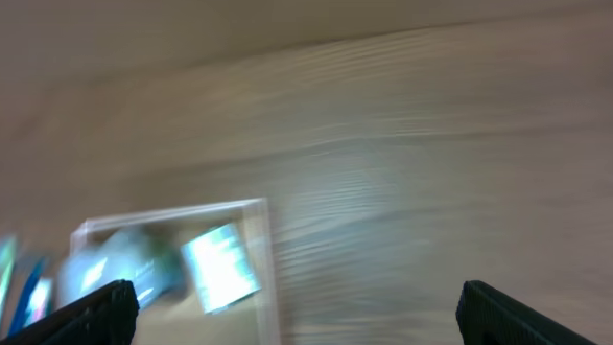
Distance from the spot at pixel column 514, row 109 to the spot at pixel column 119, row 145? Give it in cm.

~54.7 centimeters.

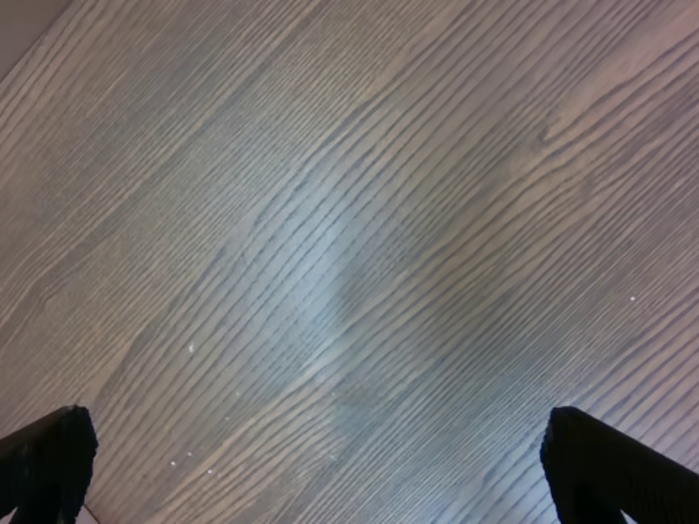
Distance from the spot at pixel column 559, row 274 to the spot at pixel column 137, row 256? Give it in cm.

~35.4 centimeters.

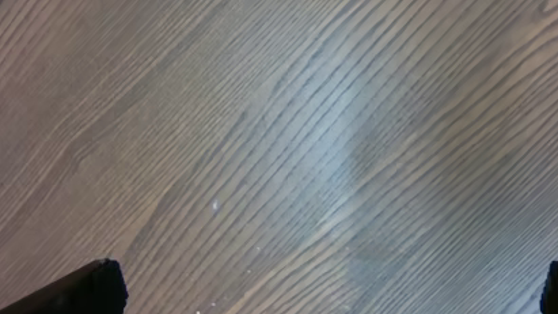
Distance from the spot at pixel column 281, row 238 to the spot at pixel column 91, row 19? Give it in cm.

~27.8 centimeters.

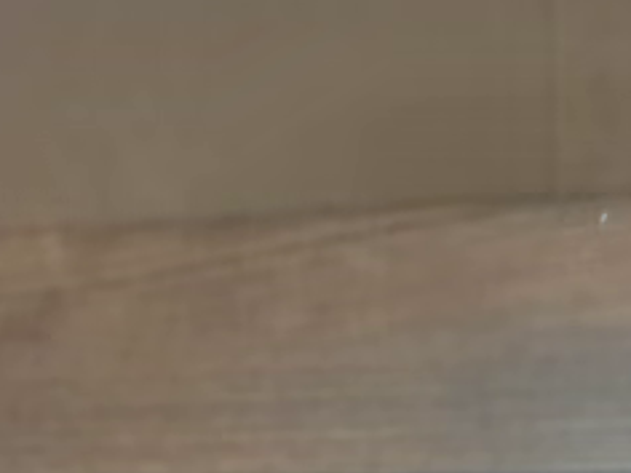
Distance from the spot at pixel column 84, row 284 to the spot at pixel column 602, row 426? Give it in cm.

~31.1 centimeters.

